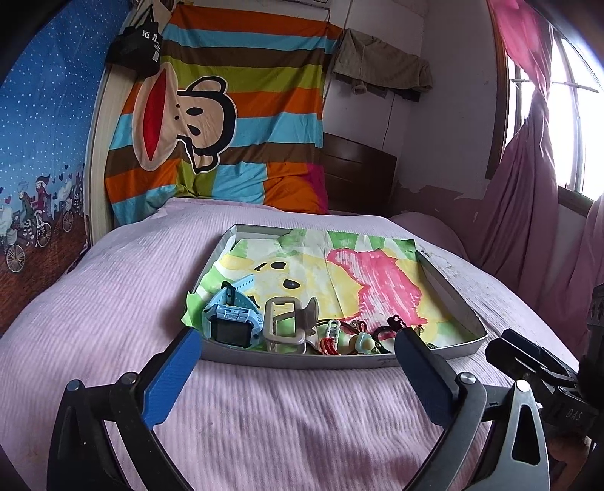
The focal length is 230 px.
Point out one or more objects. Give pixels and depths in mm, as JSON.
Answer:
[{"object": "painted paper sheet", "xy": [378, 278], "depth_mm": 354}]

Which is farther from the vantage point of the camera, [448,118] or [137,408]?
[448,118]

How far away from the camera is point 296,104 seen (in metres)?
1.22

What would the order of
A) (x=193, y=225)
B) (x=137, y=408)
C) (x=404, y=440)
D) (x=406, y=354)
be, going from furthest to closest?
(x=193, y=225)
(x=404, y=440)
(x=406, y=354)
(x=137, y=408)

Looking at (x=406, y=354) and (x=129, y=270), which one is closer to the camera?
(x=406, y=354)

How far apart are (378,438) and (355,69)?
186.9 centimetres

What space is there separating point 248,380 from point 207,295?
4.25 inches

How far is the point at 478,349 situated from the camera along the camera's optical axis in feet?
0.71

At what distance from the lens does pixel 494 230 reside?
0.77m

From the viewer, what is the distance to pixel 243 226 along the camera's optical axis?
14.80 inches

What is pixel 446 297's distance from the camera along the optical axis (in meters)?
0.31

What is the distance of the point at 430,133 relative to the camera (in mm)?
1258

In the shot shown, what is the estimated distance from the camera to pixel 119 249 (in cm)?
24.1

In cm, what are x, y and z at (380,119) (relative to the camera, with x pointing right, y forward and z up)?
(62.3, 145.0, 109.7)

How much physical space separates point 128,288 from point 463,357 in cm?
38.5

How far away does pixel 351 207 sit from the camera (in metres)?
1.65

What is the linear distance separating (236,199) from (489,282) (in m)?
1.07

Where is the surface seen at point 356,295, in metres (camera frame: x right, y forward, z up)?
(0.080, 0.310, -0.044)
